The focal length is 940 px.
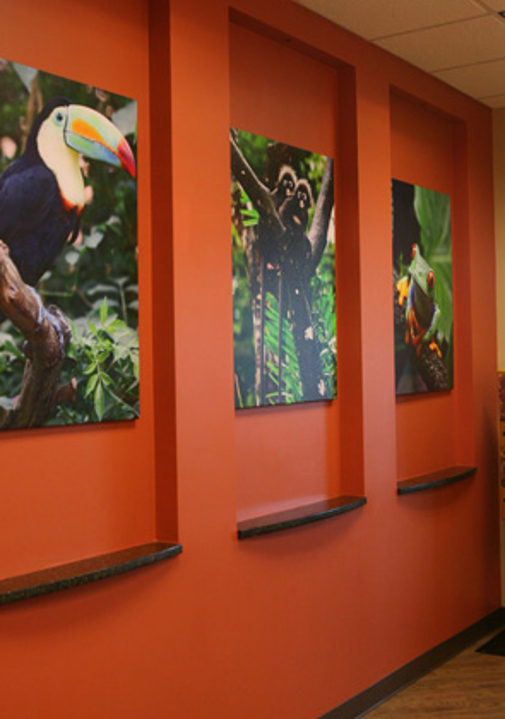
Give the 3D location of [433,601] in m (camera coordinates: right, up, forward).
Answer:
(0.95, -1.27, 4.93)

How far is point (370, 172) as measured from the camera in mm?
4445

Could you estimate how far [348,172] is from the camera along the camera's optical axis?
14.3 feet

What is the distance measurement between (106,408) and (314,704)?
172 cm

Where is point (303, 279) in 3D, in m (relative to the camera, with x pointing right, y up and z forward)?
(0.22, 0.35, 4.09)

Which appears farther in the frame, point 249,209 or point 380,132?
point 380,132

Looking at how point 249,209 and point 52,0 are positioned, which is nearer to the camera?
point 52,0

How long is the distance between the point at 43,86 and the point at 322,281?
173cm

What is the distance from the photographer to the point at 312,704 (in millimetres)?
3913

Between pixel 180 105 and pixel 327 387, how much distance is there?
1.52 meters

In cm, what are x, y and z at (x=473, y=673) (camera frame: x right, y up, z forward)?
(113, -161, 481)

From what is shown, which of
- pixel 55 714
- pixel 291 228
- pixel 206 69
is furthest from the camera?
pixel 291 228

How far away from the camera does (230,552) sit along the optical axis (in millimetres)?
3455

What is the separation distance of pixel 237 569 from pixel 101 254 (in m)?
1.28

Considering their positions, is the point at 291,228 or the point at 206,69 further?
the point at 291,228

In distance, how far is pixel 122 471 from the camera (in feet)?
10.4

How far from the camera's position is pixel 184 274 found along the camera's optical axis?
328 centimetres

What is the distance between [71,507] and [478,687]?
2.63 meters

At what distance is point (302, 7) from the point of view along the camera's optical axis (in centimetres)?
398

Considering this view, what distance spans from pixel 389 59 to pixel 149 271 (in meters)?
2.06

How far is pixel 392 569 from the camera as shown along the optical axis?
454 cm

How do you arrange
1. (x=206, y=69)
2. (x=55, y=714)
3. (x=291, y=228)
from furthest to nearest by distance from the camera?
(x=291, y=228)
(x=206, y=69)
(x=55, y=714)

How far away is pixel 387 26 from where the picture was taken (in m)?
4.23
